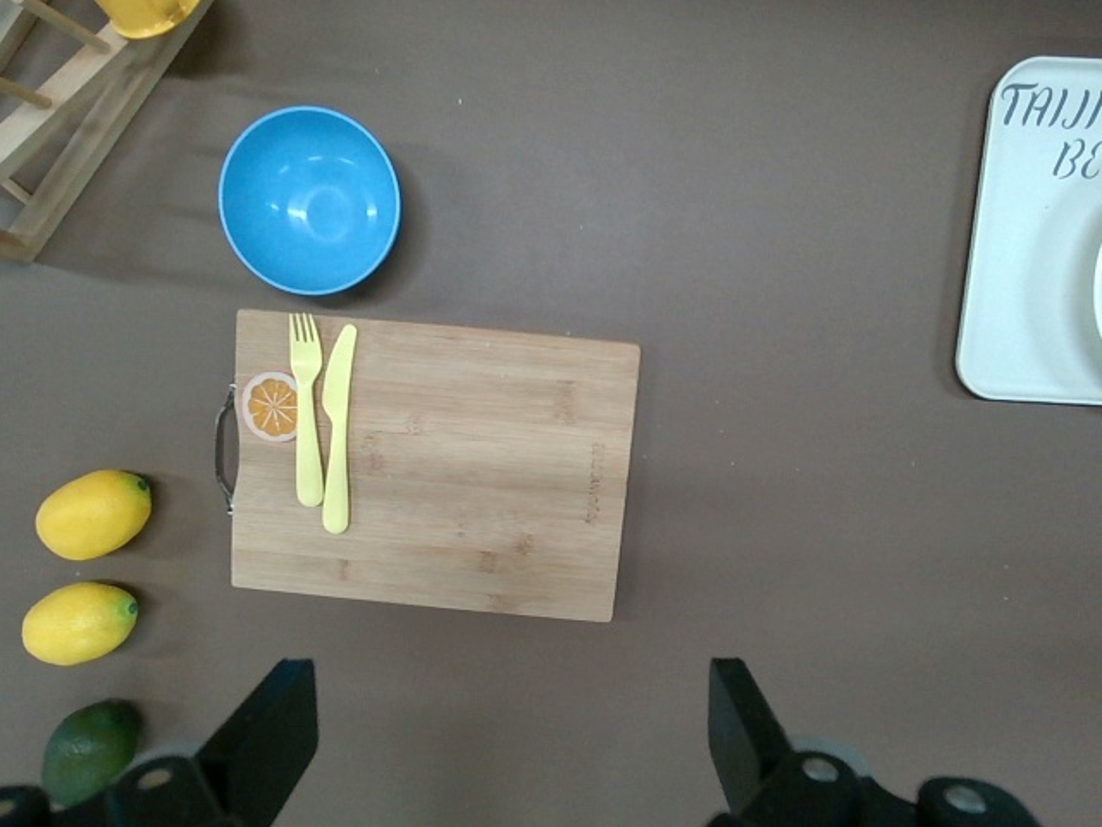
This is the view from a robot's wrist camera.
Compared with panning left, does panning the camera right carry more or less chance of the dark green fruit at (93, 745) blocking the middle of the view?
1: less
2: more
1
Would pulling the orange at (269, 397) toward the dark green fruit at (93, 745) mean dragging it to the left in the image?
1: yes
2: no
1
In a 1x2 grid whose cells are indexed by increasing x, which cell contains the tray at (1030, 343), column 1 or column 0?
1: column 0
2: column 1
2
